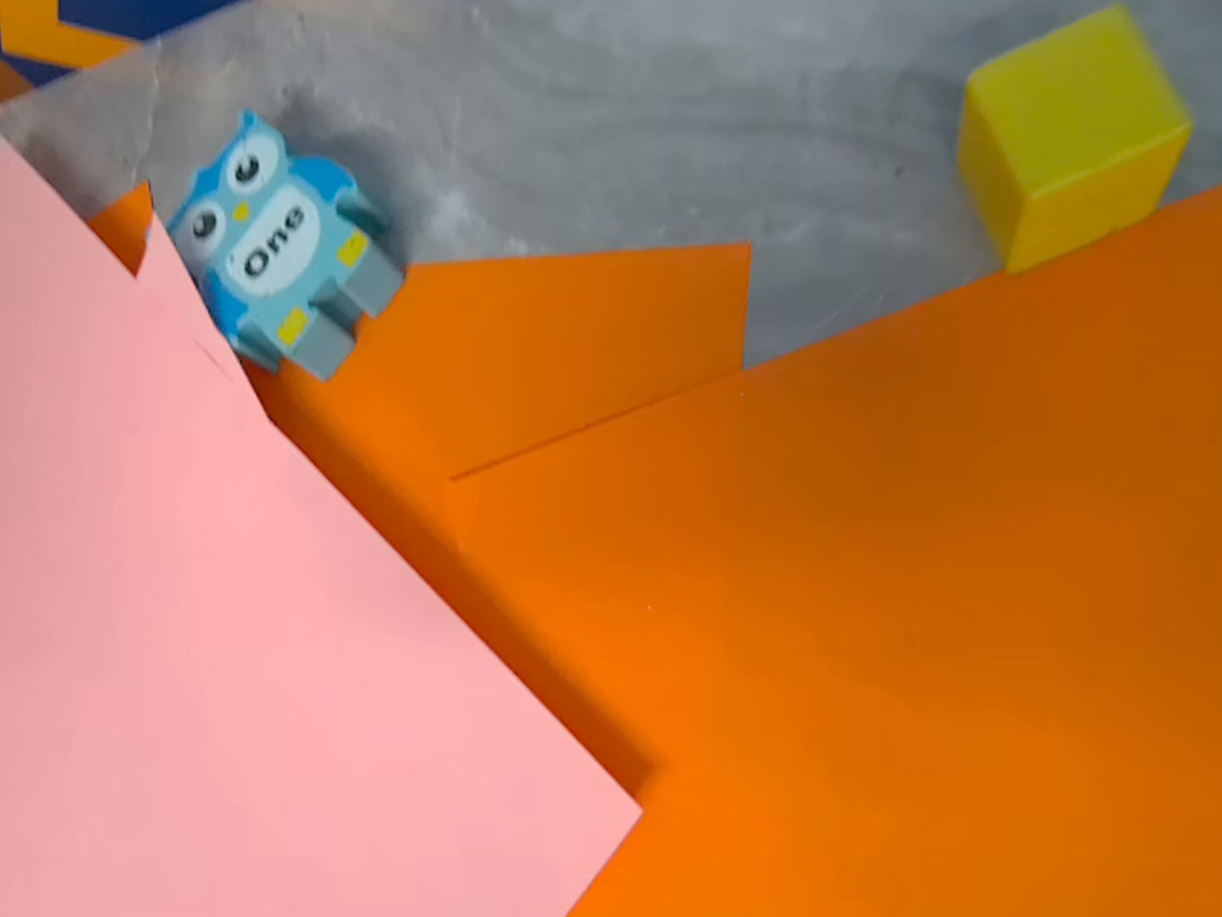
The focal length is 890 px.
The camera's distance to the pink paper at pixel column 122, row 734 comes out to 0.251 m.
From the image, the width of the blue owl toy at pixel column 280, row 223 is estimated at 0.065 m.
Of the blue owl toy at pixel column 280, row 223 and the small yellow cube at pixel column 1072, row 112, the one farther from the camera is the blue owl toy.
